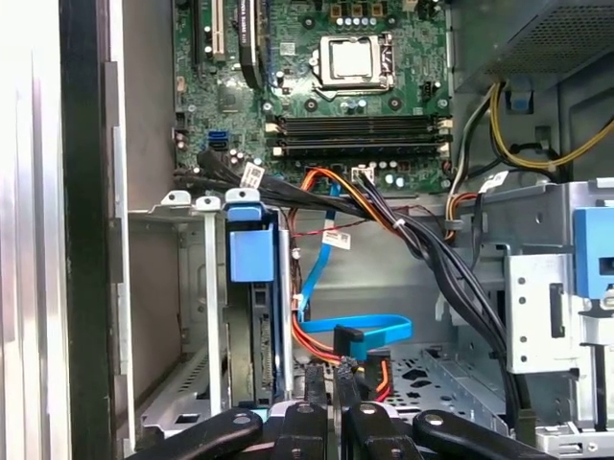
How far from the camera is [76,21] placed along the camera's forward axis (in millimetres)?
177

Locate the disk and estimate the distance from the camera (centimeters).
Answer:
(251, 257), 19.5 centimeters

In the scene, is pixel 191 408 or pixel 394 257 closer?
pixel 191 408

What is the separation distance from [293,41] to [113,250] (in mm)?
251

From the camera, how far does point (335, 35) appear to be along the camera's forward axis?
0.334 meters

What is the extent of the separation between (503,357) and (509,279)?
5.6 cm

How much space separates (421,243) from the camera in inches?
11.04

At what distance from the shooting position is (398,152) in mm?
328

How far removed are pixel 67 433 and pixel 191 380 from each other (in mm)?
90

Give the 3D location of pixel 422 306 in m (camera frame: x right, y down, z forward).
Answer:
(0.110, 0.067, 0.356)

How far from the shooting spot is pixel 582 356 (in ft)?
0.640

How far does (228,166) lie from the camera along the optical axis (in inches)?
13.07

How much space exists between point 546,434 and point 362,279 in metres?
0.189

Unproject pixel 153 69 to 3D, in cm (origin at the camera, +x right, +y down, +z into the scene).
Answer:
(-11.6, -12.6, 28.7)

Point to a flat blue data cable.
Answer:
(372,333)

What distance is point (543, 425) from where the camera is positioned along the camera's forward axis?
0.221 metres

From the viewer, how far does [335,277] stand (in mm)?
354

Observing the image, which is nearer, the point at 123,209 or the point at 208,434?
the point at 208,434

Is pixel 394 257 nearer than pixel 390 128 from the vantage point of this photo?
No
